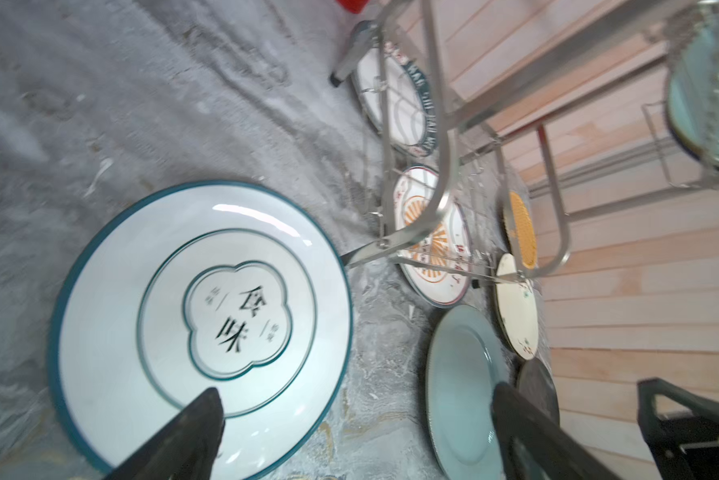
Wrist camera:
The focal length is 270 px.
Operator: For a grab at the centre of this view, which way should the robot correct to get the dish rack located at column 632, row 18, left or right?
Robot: right
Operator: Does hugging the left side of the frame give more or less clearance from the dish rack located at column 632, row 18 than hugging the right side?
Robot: more
